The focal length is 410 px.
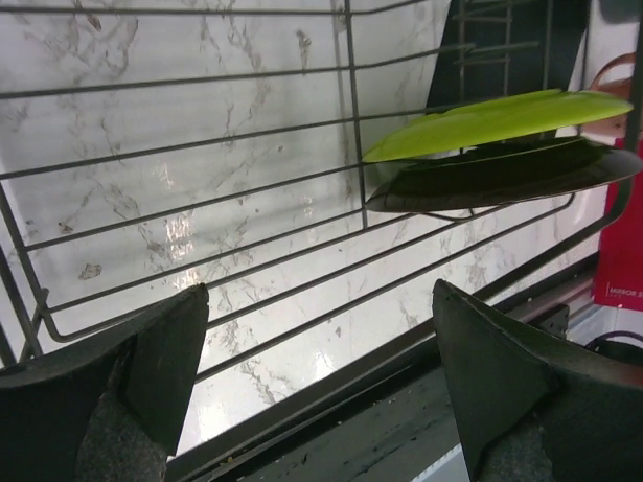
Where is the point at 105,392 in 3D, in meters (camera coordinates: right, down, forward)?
(-0.043, 0.030, 0.080)

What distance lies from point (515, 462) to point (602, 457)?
28 mm

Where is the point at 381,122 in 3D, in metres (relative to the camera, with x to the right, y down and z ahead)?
(0.044, -0.087, 0.303)

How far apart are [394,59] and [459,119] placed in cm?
11.9

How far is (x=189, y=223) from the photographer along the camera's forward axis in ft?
0.77

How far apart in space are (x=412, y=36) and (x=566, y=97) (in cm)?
14.1

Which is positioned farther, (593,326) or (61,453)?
(593,326)

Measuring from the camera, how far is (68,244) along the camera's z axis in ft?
0.66

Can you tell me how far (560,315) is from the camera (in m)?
0.54

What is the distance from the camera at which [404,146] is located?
21.7cm

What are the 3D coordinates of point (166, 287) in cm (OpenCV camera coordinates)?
(-8.8, 2.6, 23.4)

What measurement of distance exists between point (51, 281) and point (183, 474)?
0.15 metres

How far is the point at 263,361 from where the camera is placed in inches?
11.22

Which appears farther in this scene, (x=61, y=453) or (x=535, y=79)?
(x=535, y=79)

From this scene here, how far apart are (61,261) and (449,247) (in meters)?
0.31

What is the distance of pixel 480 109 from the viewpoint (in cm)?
21.7

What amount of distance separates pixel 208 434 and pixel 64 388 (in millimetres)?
230

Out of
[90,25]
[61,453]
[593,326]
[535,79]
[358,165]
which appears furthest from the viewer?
[593,326]

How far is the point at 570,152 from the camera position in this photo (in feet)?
0.69

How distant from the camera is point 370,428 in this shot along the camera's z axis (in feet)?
1.19

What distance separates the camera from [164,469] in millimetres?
111

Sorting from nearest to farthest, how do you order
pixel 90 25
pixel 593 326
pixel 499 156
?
pixel 90 25 < pixel 499 156 < pixel 593 326

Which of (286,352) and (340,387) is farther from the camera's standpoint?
(340,387)
